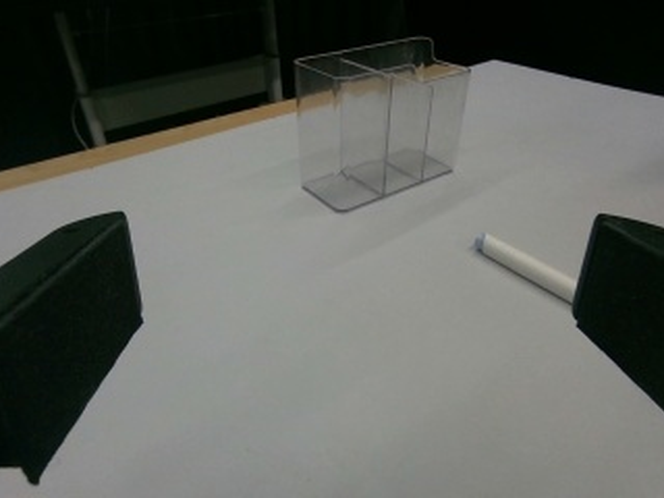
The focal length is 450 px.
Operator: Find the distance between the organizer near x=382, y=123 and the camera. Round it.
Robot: 33cm
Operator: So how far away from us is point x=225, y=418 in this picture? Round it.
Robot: 20cm
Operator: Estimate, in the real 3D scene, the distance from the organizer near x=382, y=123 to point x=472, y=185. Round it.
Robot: 10cm
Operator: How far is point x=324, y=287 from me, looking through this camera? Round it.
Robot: 28cm
